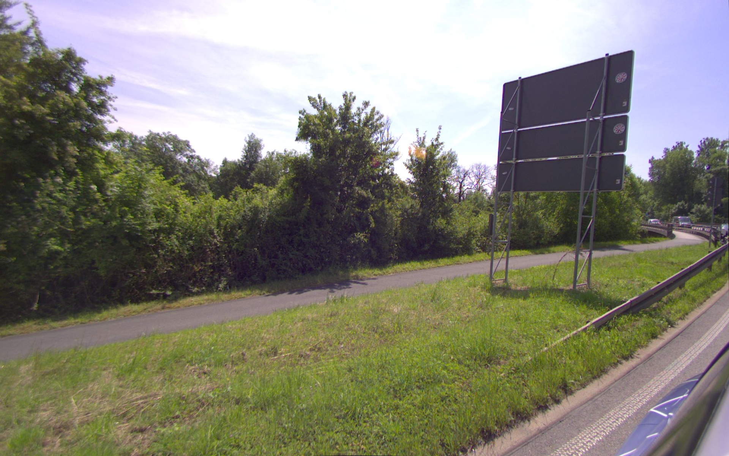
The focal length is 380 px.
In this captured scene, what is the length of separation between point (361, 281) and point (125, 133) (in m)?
8.36

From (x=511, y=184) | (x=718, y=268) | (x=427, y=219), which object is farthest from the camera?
(x=427, y=219)

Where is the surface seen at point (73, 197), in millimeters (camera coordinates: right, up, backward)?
(-7882, 701, -10383)

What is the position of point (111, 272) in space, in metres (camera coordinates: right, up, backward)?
(-6.53, -1.24, -9.92)

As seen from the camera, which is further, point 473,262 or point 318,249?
point 473,262

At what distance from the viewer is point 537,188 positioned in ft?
31.1

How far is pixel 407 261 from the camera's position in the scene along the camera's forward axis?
608 inches

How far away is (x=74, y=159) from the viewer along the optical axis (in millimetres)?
10172

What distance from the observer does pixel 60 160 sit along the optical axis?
388 inches

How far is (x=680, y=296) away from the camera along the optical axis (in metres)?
7.15

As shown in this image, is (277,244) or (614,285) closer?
(614,285)

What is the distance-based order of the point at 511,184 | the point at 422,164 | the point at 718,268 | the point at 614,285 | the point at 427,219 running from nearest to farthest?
the point at 614,285
the point at 511,184
the point at 718,268
the point at 427,219
the point at 422,164

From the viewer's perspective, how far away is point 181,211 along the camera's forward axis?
39.8 ft

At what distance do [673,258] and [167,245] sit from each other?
1775cm

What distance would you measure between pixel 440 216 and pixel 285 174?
7985 millimetres

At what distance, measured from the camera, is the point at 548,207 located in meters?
24.2

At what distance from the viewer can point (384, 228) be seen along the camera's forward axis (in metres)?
14.7

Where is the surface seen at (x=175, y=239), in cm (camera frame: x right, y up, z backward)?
(-542, -44, -1109)

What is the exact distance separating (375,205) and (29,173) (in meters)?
11.5

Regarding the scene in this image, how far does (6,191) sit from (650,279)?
1599 cm

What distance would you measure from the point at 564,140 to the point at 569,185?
3.50 ft

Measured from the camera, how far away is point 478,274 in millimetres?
11691

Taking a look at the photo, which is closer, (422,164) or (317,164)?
(317,164)
